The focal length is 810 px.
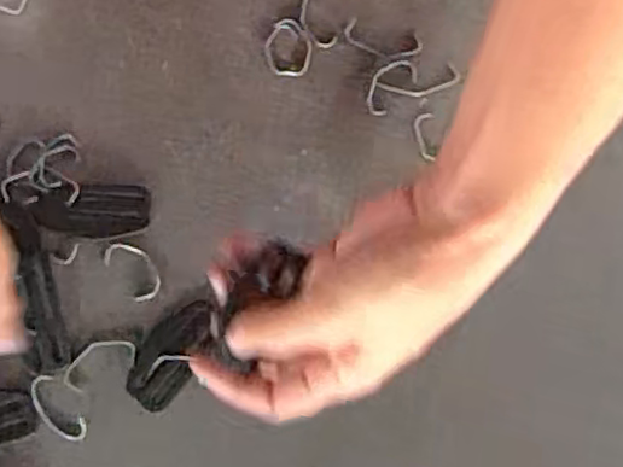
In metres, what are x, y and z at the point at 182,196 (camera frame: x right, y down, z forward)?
(-0.069, -0.020, 0.417)

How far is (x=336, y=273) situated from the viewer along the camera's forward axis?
31.0 cm

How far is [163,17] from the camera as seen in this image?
16.92 inches

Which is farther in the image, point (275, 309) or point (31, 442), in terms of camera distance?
point (31, 442)

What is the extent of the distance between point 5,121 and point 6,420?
0.500 feet

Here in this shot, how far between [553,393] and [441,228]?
184 mm

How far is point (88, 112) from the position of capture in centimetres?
41.5

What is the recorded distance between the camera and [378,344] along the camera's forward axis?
1.031 ft

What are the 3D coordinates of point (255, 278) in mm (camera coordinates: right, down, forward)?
(-26, 19, 355)

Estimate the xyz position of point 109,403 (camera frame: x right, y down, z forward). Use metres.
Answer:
(-0.103, 0.085, 0.401)

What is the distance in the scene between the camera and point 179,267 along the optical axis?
0.410 metres

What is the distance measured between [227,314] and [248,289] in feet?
0.046

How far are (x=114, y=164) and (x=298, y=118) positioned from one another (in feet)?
0.331

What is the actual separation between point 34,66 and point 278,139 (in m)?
0.136

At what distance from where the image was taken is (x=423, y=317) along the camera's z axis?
30.9 centimetres

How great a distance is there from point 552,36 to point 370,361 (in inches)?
5.27

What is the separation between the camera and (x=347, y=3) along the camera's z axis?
44.0 centimetres

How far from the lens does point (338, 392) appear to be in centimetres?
34.0

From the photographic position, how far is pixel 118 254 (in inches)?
15.90
